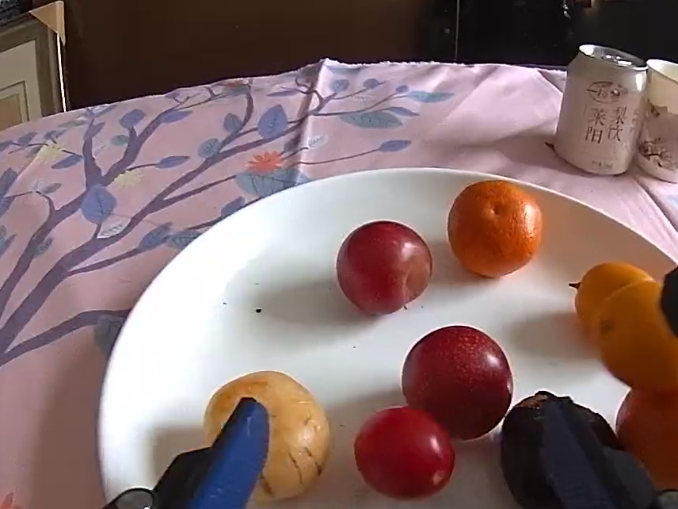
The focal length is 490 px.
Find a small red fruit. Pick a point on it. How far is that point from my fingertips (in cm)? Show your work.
Where the fingertips would meet: pixel (403, 411), depth ≈ 13.1 cm
Small red fruit: pixel (404, 453), depth ≈ 14.1 cm
Ahead = object depth − fingertip depth = 14.1 − 13.1 = 1.0 cm
Right of the fingertips ≈ 0.0 cm
Down from the fingertips ≈ 1.6 cm
Straight-line distance = √(ahead² + right² + down²) = √(1.0² + 0.0² + 1.6²) = 1.9 cm
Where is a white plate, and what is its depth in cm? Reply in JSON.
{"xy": [158, 365], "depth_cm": 16.8}
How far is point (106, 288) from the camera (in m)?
0.23
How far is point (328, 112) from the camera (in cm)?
38.9
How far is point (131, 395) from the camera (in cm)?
14.9
